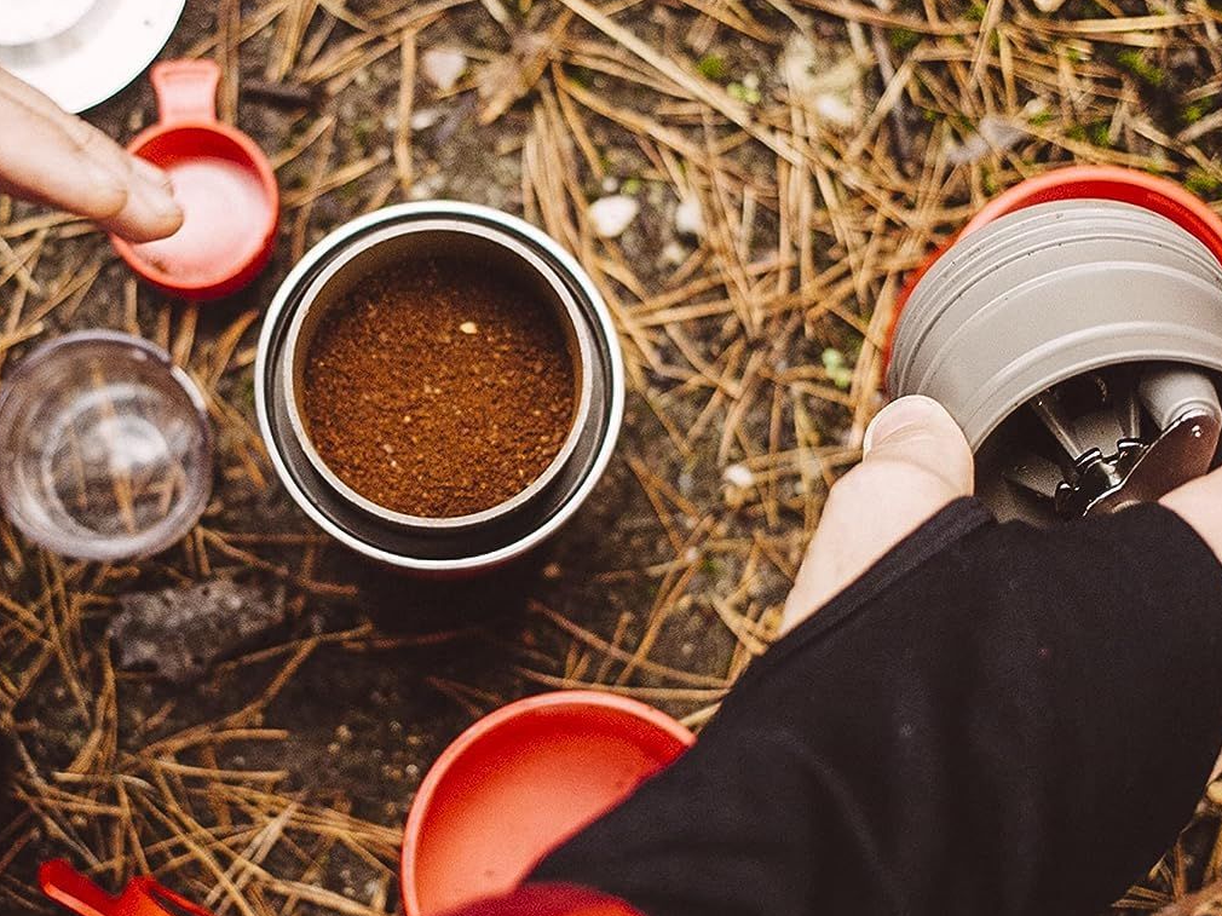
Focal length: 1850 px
**How much is the distance from the stainless steel canister at [473, 249] to the point at [1006, 702]? Answer in centimetres.**
22.3 cm

**Depth to the stainless steel canister at [473, 249], please. Answer in centimetres.**
51.5 cm

**Give me the range from the camera to the point at [290, 15]. Answer in centimetres.**
55.8 cm

**Q: distance between the point at [845, 574] and the point at [290, 15]? Answer in centimetres.**
28.0 cm

**How far away from the viewer does the point at [845, 574] sit? Answer in centimetres.**
40.2 cm

**How far into the scene is the point at [1006, 702], counting from the camera? Answer in centimetres.**
37.5 cm

